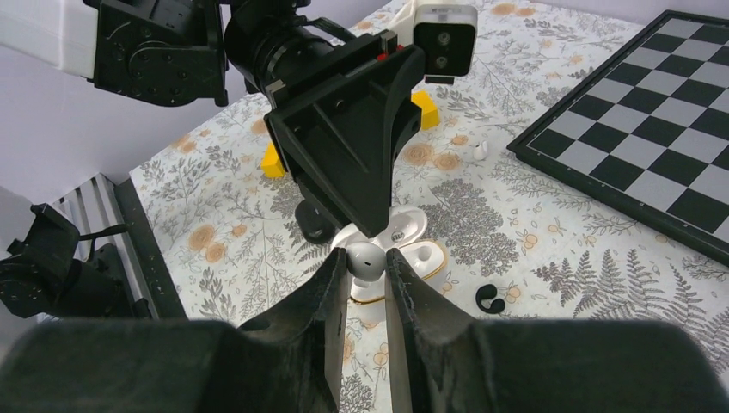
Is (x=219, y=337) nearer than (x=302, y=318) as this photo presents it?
Yes

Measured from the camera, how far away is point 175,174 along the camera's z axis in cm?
59.6

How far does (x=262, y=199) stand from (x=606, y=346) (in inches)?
19.69

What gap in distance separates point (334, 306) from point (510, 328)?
0.191 feet

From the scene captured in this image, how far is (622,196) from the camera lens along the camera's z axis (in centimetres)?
34.3

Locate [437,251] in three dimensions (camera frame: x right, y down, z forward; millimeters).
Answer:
(35, 21, 187)

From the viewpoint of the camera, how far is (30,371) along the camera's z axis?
31mm

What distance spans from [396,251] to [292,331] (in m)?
0.073

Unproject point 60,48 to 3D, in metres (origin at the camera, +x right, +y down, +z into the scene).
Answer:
(-0.185, -0.097, 0.221)

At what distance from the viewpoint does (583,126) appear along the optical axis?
40.5 cm

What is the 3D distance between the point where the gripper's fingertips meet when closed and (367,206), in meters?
0.040

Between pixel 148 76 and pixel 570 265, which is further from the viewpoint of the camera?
pixel 570 265

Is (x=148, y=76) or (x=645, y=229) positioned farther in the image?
(x=645, y=229)

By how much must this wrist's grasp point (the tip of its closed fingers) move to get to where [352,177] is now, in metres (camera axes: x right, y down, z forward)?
(-0.007, -0.035, 0.043)

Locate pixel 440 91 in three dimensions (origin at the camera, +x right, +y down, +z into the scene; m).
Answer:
(0.106, -0.174, 0.542)

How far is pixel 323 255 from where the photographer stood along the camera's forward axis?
0.420 meters

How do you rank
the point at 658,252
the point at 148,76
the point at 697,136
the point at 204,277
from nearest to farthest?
the point at 148,76 → the point at 658,252 → the point at 697,136 → the point at 204,277

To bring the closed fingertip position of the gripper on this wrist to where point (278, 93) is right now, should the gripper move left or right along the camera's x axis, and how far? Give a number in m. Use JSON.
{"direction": "left", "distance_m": 0.046}

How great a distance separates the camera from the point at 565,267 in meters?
0.339

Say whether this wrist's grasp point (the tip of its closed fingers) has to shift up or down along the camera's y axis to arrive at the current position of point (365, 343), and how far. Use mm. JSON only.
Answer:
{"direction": "down", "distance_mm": 105}

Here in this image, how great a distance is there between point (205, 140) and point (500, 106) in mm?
474

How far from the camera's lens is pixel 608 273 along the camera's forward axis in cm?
32.5

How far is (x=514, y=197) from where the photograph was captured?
399 millimetres

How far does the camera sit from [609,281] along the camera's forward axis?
0.321 m

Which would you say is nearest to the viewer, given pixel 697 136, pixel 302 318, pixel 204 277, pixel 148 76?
pixel 302 318

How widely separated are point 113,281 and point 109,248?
87 millimetres

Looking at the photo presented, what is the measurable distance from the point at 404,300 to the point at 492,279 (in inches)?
11.26
